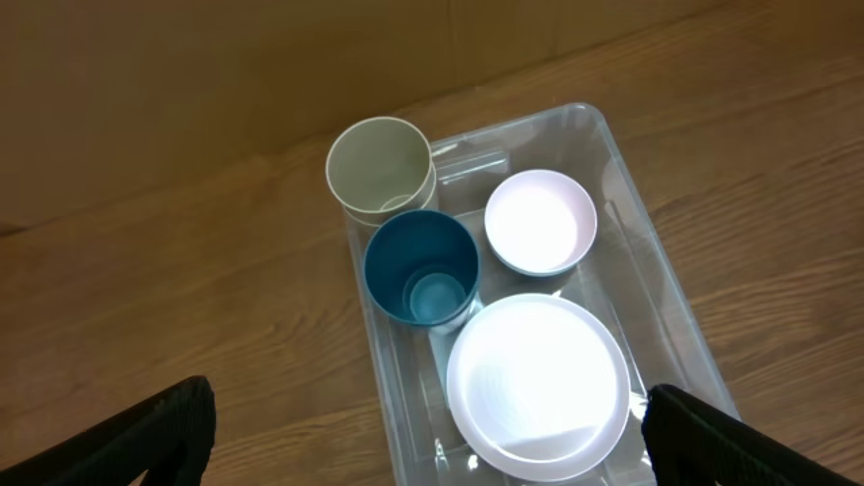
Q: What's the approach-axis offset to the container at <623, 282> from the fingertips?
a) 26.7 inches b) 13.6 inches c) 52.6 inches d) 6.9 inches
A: b
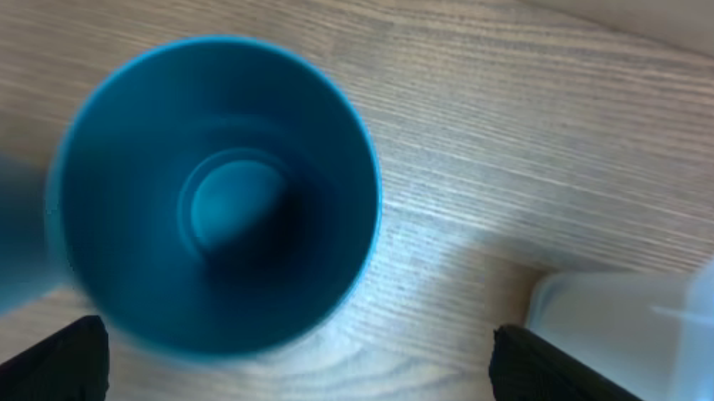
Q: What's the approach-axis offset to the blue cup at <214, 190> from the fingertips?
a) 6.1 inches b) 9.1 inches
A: a
